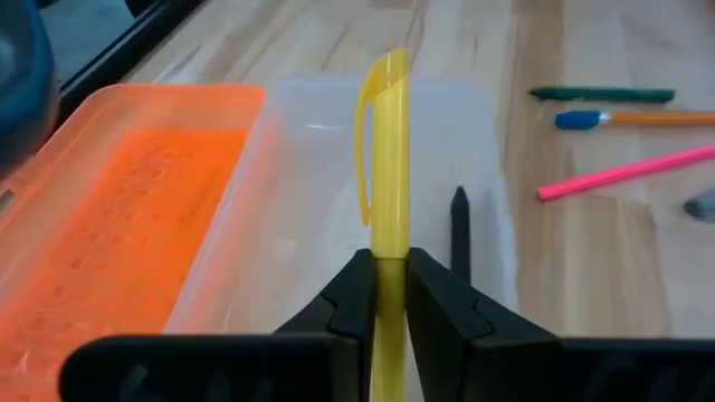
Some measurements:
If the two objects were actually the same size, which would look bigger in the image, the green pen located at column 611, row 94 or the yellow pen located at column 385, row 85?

the yellow pen

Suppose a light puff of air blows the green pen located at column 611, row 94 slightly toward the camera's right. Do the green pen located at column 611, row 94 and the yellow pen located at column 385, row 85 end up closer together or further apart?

further apart

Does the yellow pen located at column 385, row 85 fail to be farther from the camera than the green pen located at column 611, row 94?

yes

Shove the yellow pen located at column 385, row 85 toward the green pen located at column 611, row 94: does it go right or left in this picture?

right

